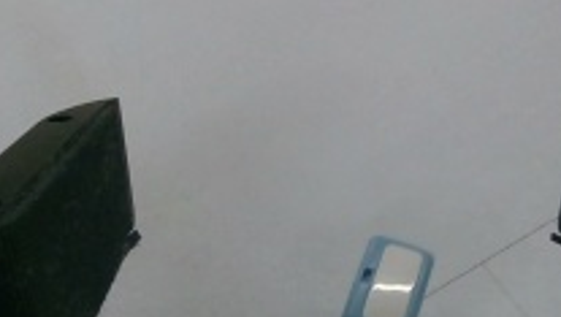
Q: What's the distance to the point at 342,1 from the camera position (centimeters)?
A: Approx. 25.0 centimeters.
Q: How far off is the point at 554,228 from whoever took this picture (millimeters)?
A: Approx. 184 millimeters.
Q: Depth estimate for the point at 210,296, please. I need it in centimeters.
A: Approx. 17.7 centimeters.
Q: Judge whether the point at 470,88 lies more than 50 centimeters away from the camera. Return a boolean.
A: False
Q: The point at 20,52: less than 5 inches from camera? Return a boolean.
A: False
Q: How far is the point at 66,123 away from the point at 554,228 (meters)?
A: Approx. 0.153 meters.
